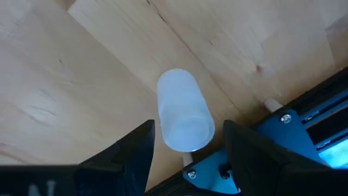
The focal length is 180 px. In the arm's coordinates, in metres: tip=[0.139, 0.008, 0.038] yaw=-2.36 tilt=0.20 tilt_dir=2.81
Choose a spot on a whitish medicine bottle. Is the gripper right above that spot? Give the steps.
Whitish medicine bottle: at (182, 103)
Where the gripper would land: (190, 127)
Gap right in the image: about -0.004 m
Gap up in the image: about 0.013 m
Image right, in the arm's axes = (cos(yaw), sin(yaw)) = (cos(-2.36), sin(-2.36)) = (-0.710, -0.704)
Image up, in the arm's axes = (-sin(yaw), cos(yaw)) = (0.704, -0.710)
Move = gap right * image right + gap up * image up = -0.004 * (-0.710, -0.704) + 0.013 * (0.704, -0.710) = (0.012, -0.006) m
New position = tip + move = (0.139, 0.008) + (0.012, -0.006) = (0.151, 0.002) m
Distance to move = sqrt(0.012^2 + (-0.006)^2) = 0.013 m
Lined up (within 0.02 m)? 0.013 < 0.02, so yes
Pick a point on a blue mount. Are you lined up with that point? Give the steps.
Blue mount: at (304, 135)
Where the gripper would land: (190, 127)
Gap right in the image: about 0.117 m
Gap up in the image: about -0.046 m
Image right, in the arm's axes = (cos(yaw), sin(yaw)) = (cos(-2.36), sin(-2.36)) = (-0.710, -0.704)
Image up, in the arm's axes = (-sin(yaw), cos(yaw)) = (0.704, -0.710)
Move = gap right * image right + gap up * image up = 0.117 * (-0.710, -0.704) + (-0.046) * (0.704, -0.710) = (-0.115, -0.050) m
New position = tip + move = (0.139, 0.008) + (-0.115, -0.050) = (0.024, -0.042) m
Distance to move = sqrt((-0.115)^2 + (-0.050)^2) = 0.125 m
Lined up (within 0.02 m)? 0.125 >= 0.02, so no
